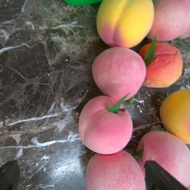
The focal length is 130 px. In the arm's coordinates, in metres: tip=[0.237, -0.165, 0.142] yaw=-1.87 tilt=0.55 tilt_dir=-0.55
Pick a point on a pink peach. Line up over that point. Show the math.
Pink peach: pixel (115, 180)
Spot straight below the gripper: (69, 128)
Error right in the image ≈ 0.053 m
Error up in the image ≈ -0.049 m
Image right, in the arm's axes = (cos(yaw), sin(yaw)) = (cos(-1.87), sin(-1.87)) = (-0.295, -0.956)
Image up, in the arm's axes = (-sin(yaw), cos(yaw)) = (0.956, -0.295)
Move = error right * image right + error up * image up = 0.053 * (-0.295, -0.956) + (-0.049) * (0.956, -0.295) = (-0.062, -0.036) m
New position = tip + move = (0.237, -0.165) + (-0.062, -0.036) = (0.175, -0.201) m
Length of the move = sqrt((-0.062)^2 + (-0.036)^2) = 0.072 m
Lined up already (within 0.02 m)? 0.072 >= 0.02, so no
